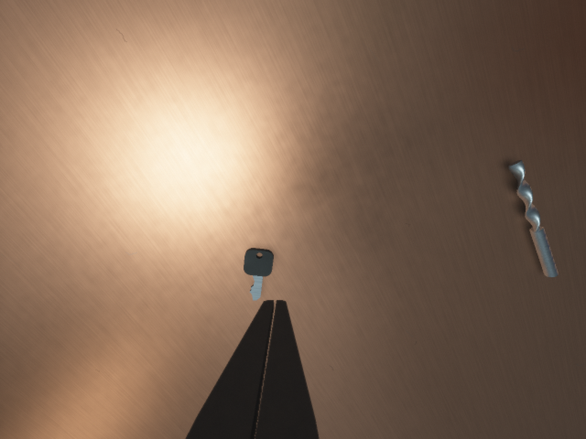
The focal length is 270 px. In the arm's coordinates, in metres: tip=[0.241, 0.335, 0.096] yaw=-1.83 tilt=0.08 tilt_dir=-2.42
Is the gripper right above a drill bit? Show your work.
Drill bit: pixel (534, 220)
Spot straight below the gripper: (278, 237)
Offset right in the picture ≈ 0.156 m
Offset up in the picture ≈ 0.008 m
Picture right, in the arm's axes = (cos(yaw), sin(yaw)) = (cos(-1.83), sin(-1.83)) = (-0.256, -0.967)
Picture up, in the arm's axes = (-sin(yaw), cos(yaw)) = (0.967, -0.256)
Move = offset right × picture right + offset up × picture up = 0.156 × (-0.256, -0.967) + 0.008 × (0.967, -0.256) = (-0.032, -0.153) m
Target = tip + move = (0.241, 0.335) + (-0.032, -0.153) = (0.209, 0.182) m
Distance to move = √((-0.032)² + (-0.153)²) = 0.156 m
Lined up (within 0.02 m)? 0.156 ≥ 0.02, so no
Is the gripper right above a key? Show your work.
Key: pixel (257, 268)
Spot straight below the gripper: (278, 237)
Offset right in the picture ≈ -0.013 m
Offset up in the picture ≈ -0.020 m
Picture right, in the arm's axes = (cos(yaw), sin(yaw)) = (cos(-1.83), sin(-1.83)) = (-0.256, -0.967)
Picture up, in the arm's axes = (-sin(yaw), cos(yaw)) = (0.967, -0.256)
Move = offset right × picture right + offset up × picture up = -0.013 × (-0.256, -0.967) + (-0.020) × (0.967, -0.256) = (-0.016, 0.018) m
Target = tip + move = (0.241, 0.335) + (-0.016, 0.018) = (0.225, 0.353) m
Distance to move = √((-0.016)² + 0.018²) = 0.024 m
Lined up (within 0.02 m)? 0.024 ≥ 0.02, so no
